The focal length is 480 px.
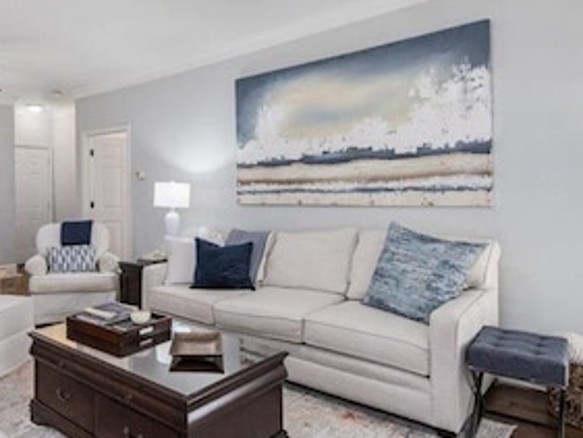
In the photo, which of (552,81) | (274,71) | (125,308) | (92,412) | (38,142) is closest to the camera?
(92,412)

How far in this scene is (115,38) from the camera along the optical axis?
398 centimetres

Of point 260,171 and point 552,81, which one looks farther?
point 260,171

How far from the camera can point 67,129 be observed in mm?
7041

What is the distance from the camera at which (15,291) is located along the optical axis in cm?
504

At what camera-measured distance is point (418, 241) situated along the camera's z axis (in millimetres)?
3239

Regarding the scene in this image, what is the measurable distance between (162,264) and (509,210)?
8.39 feet

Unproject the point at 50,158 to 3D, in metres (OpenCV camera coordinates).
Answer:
(-3.90, -0.97, 7.07)

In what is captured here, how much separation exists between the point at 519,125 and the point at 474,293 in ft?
3.59

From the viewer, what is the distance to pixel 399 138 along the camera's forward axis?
3.70 metres

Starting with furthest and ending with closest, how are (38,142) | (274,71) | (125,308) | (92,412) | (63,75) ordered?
(38,142)
(63,75)
(274,71)
(125,308)
(92,412)

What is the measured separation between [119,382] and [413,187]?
8.11 ft

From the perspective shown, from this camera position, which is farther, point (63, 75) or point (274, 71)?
point (63, 75)

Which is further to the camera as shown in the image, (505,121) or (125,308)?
(505,121)

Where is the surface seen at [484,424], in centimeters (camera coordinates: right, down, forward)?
(92, 105, 290)

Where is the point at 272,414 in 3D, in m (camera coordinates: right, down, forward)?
(-0.12, 0.86, 2.25)

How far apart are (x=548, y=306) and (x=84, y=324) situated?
270 centimetres

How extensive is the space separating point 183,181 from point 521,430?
11.0ft

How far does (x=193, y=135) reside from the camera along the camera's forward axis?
4.77 metres

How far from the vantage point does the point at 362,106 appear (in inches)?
150

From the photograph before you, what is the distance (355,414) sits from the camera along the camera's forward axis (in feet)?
9.36

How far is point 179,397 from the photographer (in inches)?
69.6

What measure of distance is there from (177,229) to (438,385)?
2.84 meters
